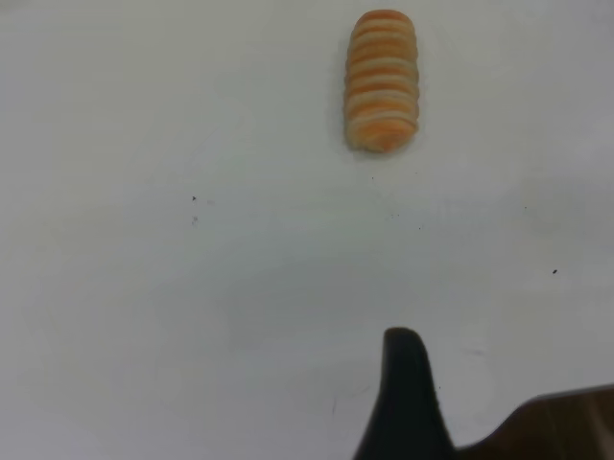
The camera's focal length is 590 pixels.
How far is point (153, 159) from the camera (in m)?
0.529
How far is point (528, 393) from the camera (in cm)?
41.4
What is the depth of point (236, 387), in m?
0.428
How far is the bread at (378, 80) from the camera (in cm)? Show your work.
Physical size ≈ 6.2 cm
Opposite edges: (346, 79), (416, 82)
Size in pixels = √((416 - 346)² + (82 - 79)²) = 70 px
Distance = focal length × physical size / size in pixels = 590 × 6.2 / 70 = 52.3 cm
